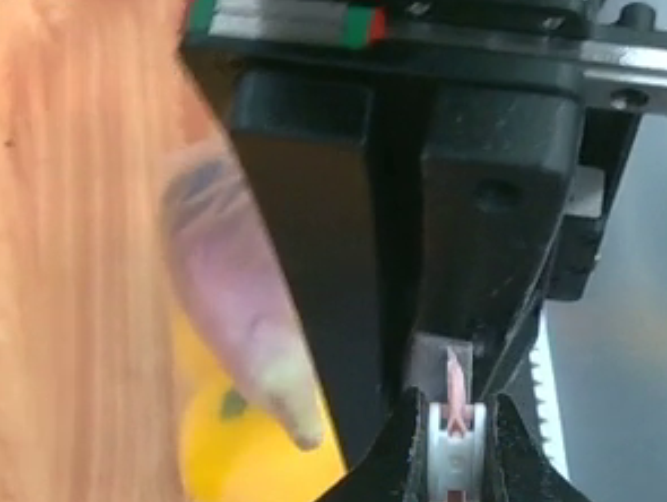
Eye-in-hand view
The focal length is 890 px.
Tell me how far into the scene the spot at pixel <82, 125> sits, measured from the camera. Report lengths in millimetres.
539 millimetres.
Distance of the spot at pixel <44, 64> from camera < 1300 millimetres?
Yep.
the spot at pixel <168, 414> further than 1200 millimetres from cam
Nope.
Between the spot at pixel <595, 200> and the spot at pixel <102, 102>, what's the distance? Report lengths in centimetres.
42.7 centimetres.
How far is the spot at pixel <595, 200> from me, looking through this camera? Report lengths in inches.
6.6 inches.
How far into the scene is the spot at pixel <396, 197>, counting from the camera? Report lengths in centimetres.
14.5 centimetres.
